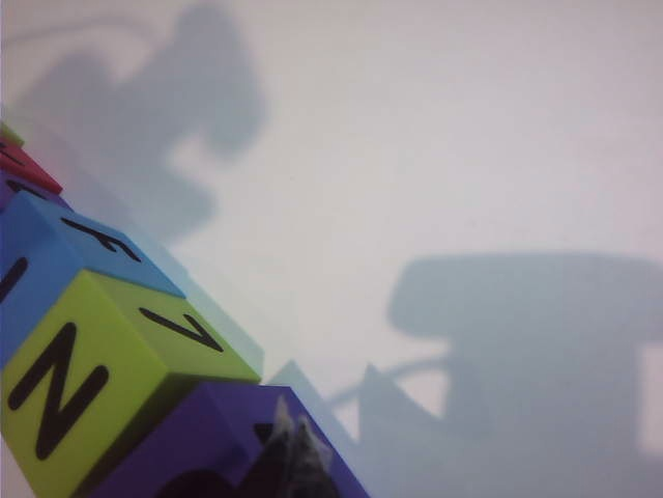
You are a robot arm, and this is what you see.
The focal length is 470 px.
teleop check: sideways distance from claw to the purple block at pixel (206, 446), in centimetres? -> left 2.3
